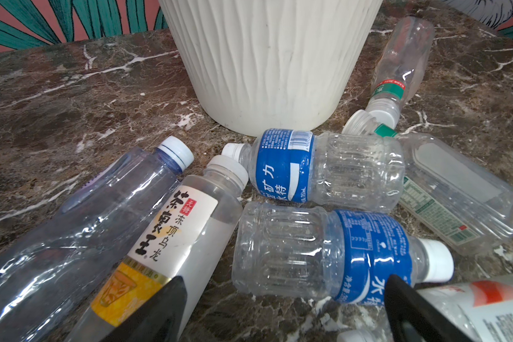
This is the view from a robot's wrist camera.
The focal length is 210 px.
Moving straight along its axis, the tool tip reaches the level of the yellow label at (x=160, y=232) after 0.045 m.
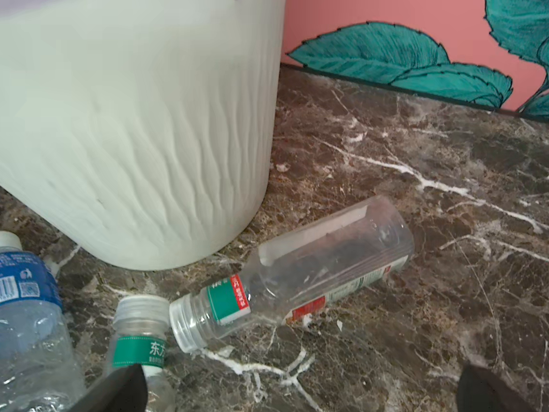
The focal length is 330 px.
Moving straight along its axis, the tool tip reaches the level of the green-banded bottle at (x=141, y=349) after 0.102 m.
